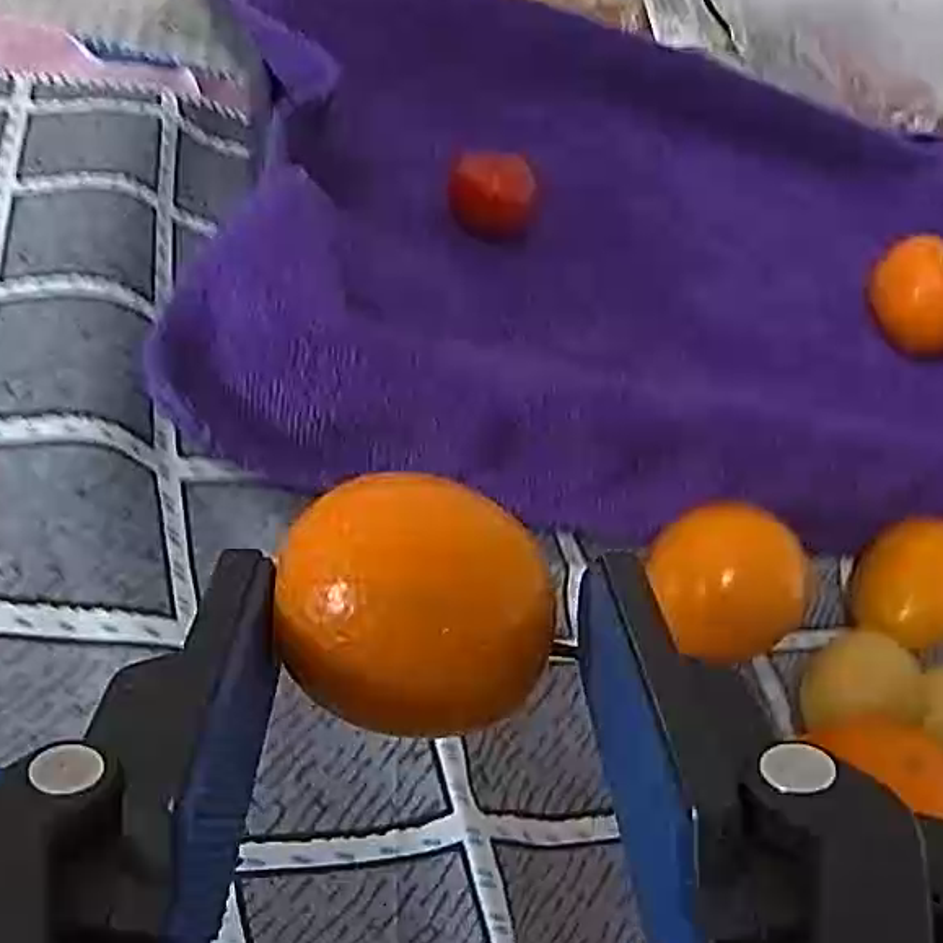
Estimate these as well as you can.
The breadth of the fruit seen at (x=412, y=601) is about 3.1 cm.
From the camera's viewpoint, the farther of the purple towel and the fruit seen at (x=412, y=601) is the purple towel.
